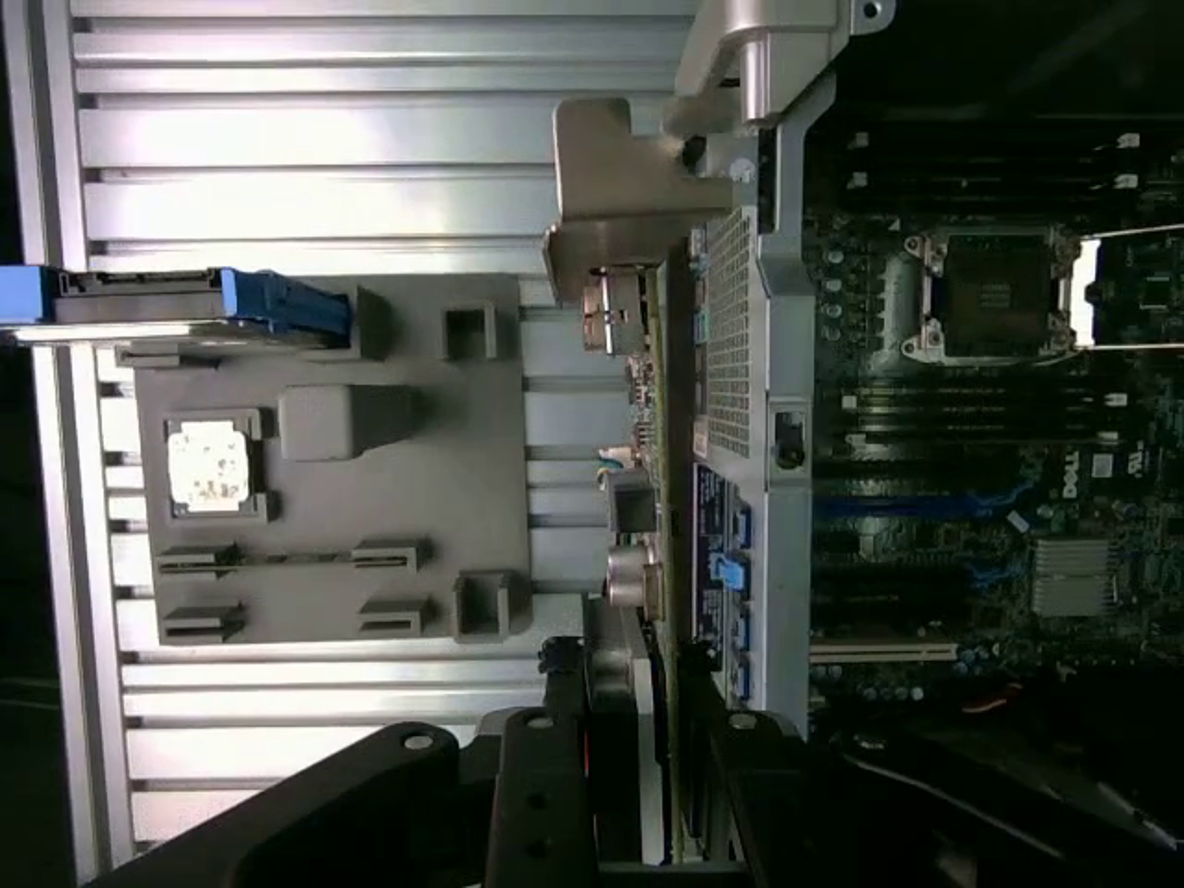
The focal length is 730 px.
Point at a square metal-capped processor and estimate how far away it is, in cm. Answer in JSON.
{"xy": [992, 306], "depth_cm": 39.3}
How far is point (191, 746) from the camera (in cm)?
43.3
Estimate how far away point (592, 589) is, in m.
0.425
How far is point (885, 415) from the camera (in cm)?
39.7
